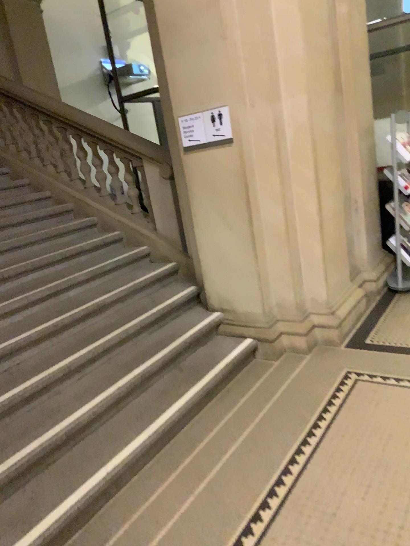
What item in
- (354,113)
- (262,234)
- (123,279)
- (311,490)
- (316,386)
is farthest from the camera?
(354,113)

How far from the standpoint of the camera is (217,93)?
10.0 feet

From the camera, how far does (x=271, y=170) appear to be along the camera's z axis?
322cm

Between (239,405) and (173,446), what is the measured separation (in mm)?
507

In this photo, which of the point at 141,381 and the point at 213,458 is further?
the point at 141,381

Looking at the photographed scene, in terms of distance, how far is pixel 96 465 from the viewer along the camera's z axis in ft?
7.34

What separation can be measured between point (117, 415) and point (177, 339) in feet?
2.37

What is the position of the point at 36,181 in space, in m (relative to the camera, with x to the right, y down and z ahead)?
(-1.80, -0.92, 4.86)

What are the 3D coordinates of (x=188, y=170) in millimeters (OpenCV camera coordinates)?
(-121, -727, 3412)

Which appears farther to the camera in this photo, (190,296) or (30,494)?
(190,296)

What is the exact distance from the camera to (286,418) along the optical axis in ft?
8.56

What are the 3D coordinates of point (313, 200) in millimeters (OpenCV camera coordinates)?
(794, -481, 3270)

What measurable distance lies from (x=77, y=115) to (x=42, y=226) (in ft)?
3.95

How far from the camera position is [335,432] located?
95.2 inches

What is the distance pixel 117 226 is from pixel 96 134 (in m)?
0.93

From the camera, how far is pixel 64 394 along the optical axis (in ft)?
8.61

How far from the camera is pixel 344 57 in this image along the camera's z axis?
153 inches

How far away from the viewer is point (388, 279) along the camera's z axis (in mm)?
4328

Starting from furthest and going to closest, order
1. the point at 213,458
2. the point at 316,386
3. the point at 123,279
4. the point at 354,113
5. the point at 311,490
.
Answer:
the point at 354,113 → the point at 123,279 → the point at 316,386 → the point at 213,458 → the point at 311,490

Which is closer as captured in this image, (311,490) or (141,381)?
(311,490)

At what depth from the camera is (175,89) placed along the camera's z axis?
10.6ft

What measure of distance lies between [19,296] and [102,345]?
770 millimetres

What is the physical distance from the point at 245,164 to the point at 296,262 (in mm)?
826
